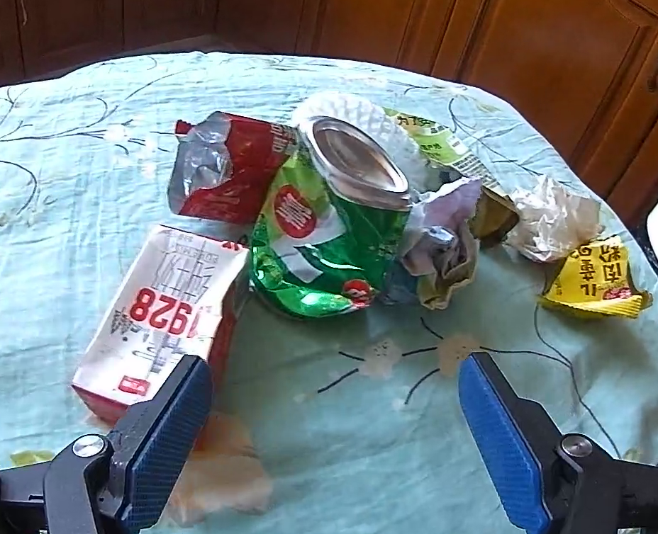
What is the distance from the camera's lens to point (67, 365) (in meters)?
0.161

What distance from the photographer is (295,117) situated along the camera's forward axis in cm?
23.2

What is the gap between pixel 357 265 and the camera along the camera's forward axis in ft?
0.578

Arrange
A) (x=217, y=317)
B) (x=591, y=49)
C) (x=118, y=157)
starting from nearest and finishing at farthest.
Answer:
(x=217, y=317) → (x=118, y=157) → (x=591, y=49)

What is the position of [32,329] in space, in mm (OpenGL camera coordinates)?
(-136, -30, -166)

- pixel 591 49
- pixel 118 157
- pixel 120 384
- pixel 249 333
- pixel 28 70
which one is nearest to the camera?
pixel 120 384

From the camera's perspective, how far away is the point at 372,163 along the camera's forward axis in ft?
0.564

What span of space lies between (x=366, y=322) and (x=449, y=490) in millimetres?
89

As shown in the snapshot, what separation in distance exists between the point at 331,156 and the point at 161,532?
153 millimetres

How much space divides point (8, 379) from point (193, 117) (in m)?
0.220

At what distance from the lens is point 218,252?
0.181 metres

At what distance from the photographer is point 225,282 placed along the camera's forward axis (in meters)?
0.172

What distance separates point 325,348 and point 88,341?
0.354ft

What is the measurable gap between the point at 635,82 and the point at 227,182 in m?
0.711

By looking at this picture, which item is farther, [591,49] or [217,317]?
[591,49]

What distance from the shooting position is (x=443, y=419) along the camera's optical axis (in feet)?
0.601

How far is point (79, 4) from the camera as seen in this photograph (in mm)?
987

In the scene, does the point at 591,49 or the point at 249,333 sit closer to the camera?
the point at 249,333

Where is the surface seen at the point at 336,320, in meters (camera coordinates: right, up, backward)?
(0.003, -0.025, -0.208)

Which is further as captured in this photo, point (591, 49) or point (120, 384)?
point (591, 49)

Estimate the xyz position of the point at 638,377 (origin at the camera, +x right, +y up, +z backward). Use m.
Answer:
(0.188, -0.070, -0.212)

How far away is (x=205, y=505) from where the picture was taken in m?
0.140

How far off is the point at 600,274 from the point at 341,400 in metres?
0.159
